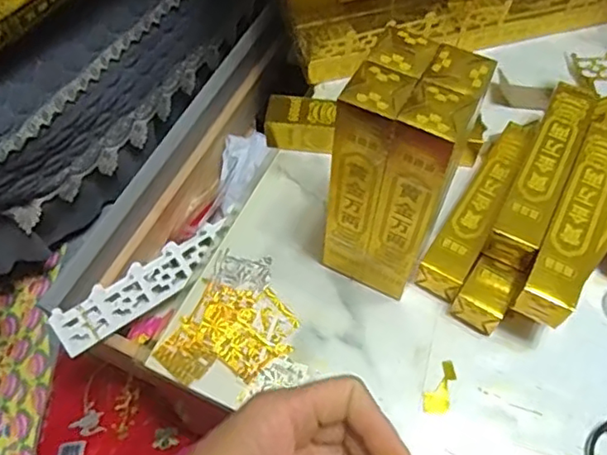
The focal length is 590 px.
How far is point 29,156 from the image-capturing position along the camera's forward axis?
829 millimetres

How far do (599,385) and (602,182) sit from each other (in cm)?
18.0

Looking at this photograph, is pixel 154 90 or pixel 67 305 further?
pixel 154 90

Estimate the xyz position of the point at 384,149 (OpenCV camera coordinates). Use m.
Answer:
(0.057, -0.055, 0.416)

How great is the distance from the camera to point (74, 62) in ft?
2.859

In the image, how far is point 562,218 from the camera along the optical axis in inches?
20.41

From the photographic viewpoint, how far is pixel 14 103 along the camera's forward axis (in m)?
0.771

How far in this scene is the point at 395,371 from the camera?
53.8 cm

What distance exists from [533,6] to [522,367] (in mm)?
454

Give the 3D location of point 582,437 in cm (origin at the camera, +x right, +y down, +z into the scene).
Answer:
(23.5, 17.7, 50.0)

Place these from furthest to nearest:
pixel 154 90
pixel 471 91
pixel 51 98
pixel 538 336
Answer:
pixel 154 90 > pixel 51 98 > pixel 538 336 > pixel 471 91

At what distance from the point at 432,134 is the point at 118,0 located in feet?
2.273

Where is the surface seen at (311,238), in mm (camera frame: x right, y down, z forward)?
(8, 12, 614)

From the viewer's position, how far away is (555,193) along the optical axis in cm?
53.4

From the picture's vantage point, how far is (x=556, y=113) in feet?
1.898

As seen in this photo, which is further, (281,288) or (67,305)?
(67,305)

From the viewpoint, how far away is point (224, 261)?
0.609m

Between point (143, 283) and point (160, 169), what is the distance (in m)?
0.164

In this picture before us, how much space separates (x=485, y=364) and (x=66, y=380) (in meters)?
0.621

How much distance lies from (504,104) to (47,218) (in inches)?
28.65

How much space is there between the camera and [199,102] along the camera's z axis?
798 millimetres

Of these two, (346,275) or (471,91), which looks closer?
(471,91)

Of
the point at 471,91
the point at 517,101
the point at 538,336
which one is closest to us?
the point at 471,91
